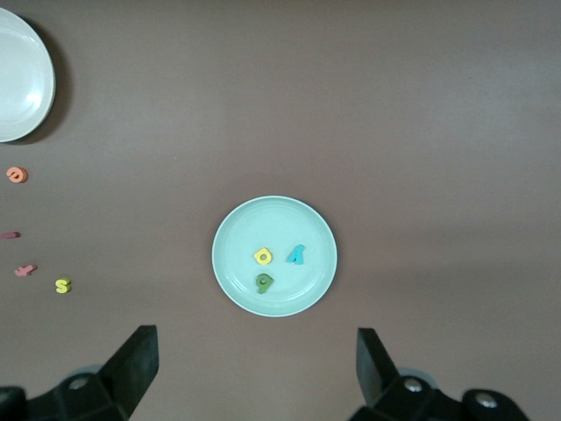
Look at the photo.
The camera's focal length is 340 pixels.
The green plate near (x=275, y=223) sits 0.549 m from the camera.
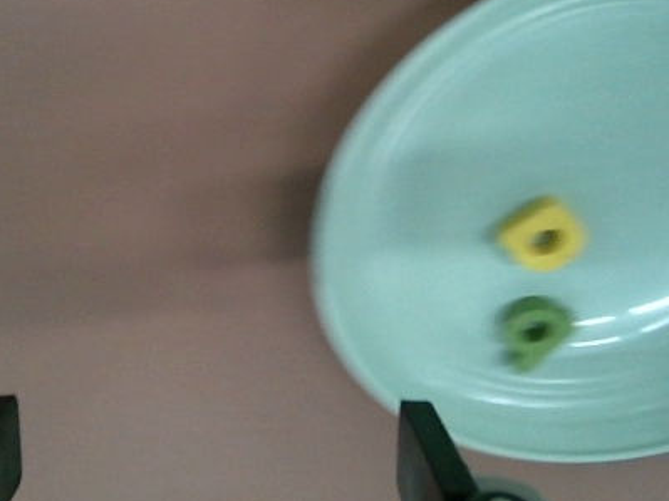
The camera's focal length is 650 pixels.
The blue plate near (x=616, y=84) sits 0.206 m from the camera.
